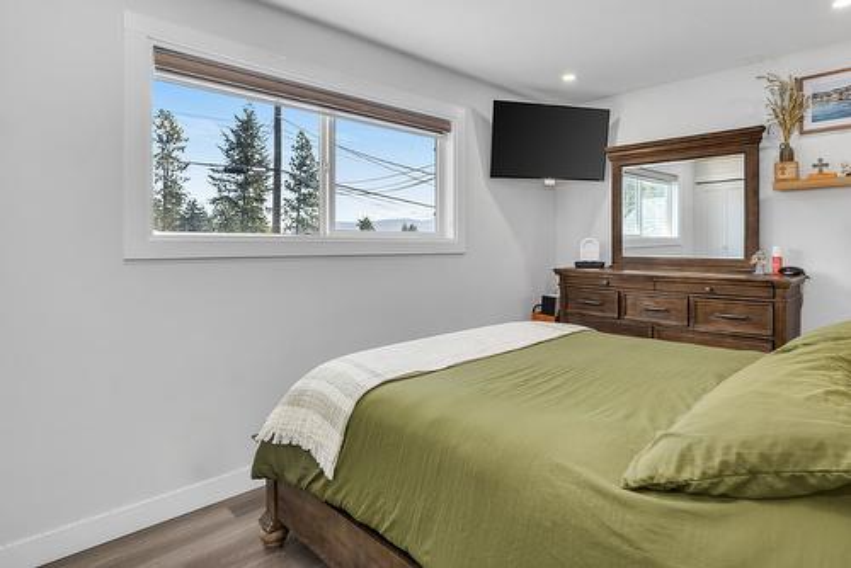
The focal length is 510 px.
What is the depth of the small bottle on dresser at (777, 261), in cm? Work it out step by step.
Edges: (777, 246), (776, 274)
Actual size: about 17.1 cm
Size in pixels = sqrt((777 - 776)^2 + (274 - 246)^2) = 28 px
Depth = focal length * actual size / size in pixels = 510 * 17.1 / 28 = 311.5 cm
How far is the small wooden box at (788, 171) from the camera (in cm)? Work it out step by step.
Edges: (773, 171), (799, 171)
Actual size: about 15.3 cm
Size in pixels = 799 - 773 = 26 px
Depth = focal length * actual size / size in pixels = 510 * 15.3 / 26 = 300.1 cm
